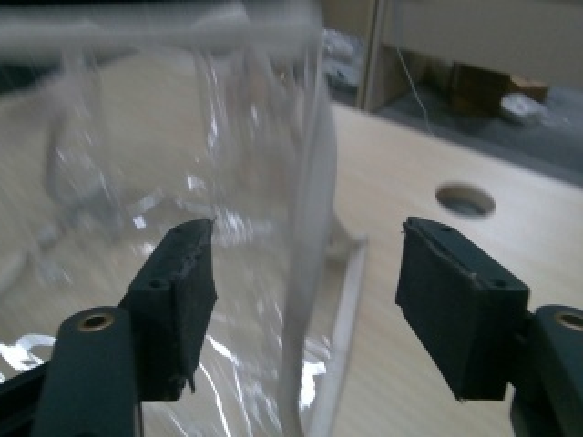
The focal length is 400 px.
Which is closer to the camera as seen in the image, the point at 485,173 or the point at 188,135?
the point at 485,173

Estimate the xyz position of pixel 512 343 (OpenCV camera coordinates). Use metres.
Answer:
(0.039, 0.022, 0.072)

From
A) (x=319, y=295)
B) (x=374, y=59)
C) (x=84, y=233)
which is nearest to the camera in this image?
(x=319, y=295)

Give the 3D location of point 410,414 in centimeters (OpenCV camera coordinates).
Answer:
(6.4, 10.6, 21.6)

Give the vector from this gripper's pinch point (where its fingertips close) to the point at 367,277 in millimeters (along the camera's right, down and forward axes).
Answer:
(51, 34, 174)

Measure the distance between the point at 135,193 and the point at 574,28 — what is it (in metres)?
1.445

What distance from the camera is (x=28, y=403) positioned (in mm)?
60

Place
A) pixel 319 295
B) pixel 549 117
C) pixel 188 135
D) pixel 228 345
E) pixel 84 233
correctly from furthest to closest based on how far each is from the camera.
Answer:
1. pixel 549 117
2. pixel 188 135
3. pixel 84 233
4. pixel 319 295
5. pixel 228 345

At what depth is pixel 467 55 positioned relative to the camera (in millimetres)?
1465

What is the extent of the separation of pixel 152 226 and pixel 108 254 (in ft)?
0.136

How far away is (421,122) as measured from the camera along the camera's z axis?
1795mm

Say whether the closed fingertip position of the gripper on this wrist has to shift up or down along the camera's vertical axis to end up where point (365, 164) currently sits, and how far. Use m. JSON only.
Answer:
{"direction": "up", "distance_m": 0.062}

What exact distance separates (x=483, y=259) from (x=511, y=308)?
12 mm

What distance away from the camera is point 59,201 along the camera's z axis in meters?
0.345

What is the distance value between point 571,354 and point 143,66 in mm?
637

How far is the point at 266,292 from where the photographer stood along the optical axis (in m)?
0.274

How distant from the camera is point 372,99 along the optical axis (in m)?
1.803

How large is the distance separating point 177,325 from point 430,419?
0.637 feet

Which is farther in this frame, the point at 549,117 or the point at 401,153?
the point at 549,117

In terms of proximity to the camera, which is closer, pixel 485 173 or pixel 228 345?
pixel 228 345

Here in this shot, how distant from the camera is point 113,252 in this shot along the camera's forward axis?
30.0cm

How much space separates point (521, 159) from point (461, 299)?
1.767 m

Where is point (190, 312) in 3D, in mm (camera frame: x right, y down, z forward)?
(-20, 18, 76)

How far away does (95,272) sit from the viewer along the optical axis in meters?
0.284

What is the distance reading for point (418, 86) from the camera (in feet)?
6.717

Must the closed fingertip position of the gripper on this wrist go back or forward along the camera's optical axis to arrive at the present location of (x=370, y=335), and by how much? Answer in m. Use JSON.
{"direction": "forward", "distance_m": 0.138}

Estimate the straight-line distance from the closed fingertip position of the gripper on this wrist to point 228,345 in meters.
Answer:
0.153
